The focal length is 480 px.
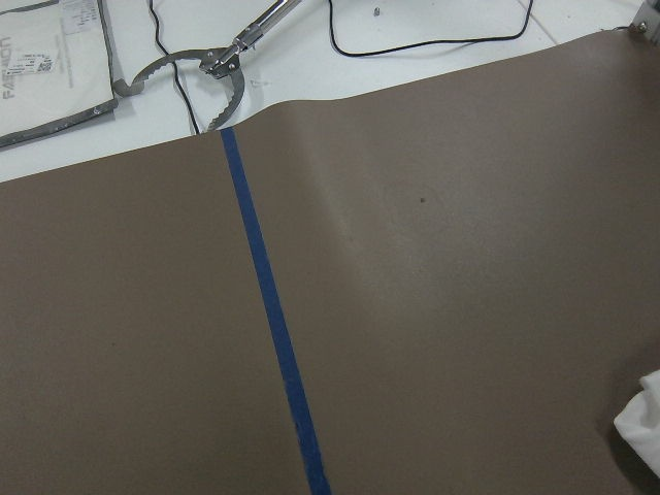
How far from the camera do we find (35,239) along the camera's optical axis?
33.7cm

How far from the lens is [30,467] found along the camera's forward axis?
260mm

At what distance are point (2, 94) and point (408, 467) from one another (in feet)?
2.011

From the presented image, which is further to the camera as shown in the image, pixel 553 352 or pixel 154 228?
pixel 154 228

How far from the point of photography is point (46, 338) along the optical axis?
0.299m

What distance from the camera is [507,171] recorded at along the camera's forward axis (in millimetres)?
350

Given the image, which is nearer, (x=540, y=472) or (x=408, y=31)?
(x=540, y=472)

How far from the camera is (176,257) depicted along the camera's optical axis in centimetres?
32.5

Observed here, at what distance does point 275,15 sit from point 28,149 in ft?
1.053

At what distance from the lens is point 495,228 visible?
0.326 m

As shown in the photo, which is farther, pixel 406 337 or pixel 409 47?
pixel 409 47

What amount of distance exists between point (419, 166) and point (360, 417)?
0.609ft

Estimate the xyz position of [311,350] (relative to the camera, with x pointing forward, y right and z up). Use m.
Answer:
(0.287, -0.011, -0.060)

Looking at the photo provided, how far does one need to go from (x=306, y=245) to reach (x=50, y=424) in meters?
0.184

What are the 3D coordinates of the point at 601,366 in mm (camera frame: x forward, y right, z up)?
(275, 156, -67)

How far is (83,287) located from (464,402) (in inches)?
9.86

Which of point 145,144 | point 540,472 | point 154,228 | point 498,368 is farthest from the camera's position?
point 145,144

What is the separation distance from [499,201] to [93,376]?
28.7 cm

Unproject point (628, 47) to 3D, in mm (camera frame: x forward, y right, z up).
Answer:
(411, 257, 175)

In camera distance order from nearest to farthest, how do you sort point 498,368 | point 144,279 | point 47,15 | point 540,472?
point 540,472 < point 498,368 < point 144,279 < point 47,15

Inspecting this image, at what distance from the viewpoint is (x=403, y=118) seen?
381mm

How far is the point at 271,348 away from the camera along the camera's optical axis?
0.289 meters

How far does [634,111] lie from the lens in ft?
1.230
